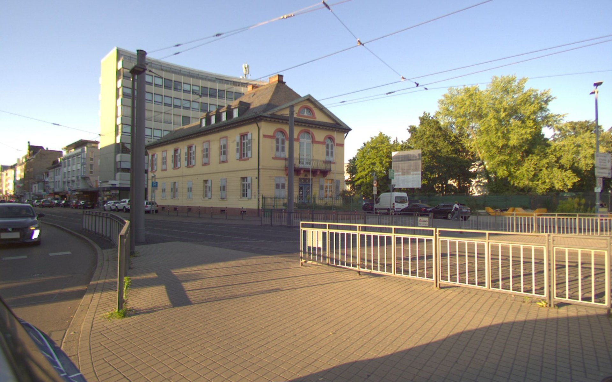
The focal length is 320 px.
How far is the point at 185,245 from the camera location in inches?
413

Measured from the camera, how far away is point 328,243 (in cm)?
1078

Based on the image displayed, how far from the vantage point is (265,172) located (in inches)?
1140

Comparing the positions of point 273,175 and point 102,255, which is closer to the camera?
point 102,255

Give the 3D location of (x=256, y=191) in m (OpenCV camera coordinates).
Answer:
(-4.16, 0.17, 29.26)

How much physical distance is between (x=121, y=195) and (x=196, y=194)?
39.7 m

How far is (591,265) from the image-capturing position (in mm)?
7018

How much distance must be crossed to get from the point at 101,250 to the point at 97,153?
239 ft

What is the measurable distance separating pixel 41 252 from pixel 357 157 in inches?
2830

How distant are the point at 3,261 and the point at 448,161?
5568 cm

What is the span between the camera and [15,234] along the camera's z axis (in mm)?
10819

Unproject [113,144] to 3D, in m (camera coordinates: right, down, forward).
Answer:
(-33.12, -7.88, 56.14)

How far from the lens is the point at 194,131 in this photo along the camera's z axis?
125 feet

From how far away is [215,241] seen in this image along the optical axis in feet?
38.5

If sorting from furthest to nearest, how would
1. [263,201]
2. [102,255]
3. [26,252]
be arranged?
1. [263,201]
2. [26,252]
3. [102,255]

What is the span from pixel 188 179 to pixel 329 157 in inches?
682

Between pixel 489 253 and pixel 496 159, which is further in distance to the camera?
pixel 496 159

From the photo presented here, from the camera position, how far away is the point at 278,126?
97.5ft

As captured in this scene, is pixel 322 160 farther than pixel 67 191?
No

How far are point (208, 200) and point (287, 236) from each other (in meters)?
23.4

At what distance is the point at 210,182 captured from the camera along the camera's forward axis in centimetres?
3442

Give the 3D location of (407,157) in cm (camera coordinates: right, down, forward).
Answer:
(1751, -514, 5240)

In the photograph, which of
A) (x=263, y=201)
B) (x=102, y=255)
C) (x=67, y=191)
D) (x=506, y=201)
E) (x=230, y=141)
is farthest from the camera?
(x=67, y=191)
